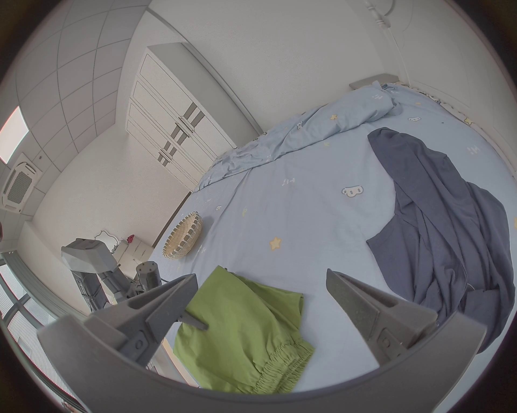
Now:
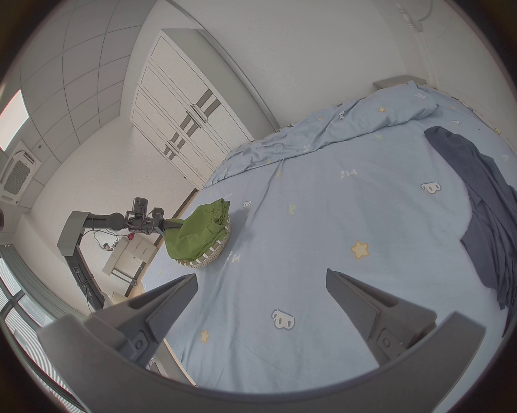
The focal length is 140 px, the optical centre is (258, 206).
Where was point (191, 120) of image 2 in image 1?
[180, 130]
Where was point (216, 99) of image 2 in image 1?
[201, 112]
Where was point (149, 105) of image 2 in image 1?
[141, 117]
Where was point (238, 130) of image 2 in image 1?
[222, 138]
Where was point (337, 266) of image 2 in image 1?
[258, 254]
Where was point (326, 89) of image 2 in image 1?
[303, 94]
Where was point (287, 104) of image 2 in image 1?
[268, 111]
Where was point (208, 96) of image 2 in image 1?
[193, 109]
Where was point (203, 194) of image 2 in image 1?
[191, 199]
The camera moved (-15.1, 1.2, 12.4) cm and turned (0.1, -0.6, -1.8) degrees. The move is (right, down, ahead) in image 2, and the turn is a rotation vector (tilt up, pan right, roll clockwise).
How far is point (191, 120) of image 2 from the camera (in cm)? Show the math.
In image 1: (180, 130)
Lens distortion: too large to triangulate
Depth by eye: about 129.9 cm
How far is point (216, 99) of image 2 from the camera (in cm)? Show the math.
In image 1: (201, 112)
Lens distortion: too large to triangulate
Depth by eye: about 103.9 cm
